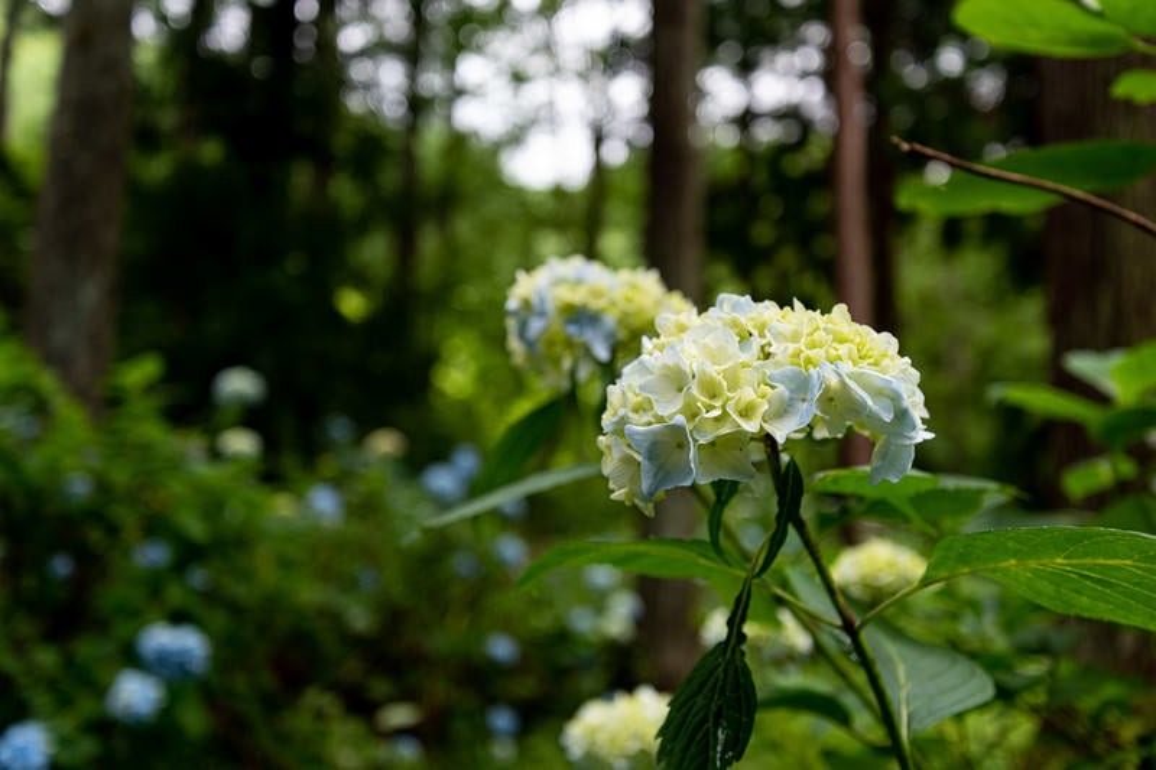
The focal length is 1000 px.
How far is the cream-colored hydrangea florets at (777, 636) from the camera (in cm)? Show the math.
Opposite edges: (701, 626), (812, 639)
Actual span ≈ 16.9 cm
Span in pixels = √((812 - 701)² + (639 - 626)²) = 112 px
Depth = focal length × actual span / span in pixels = 1000 × 16.9 / 112 = 150.9 cm
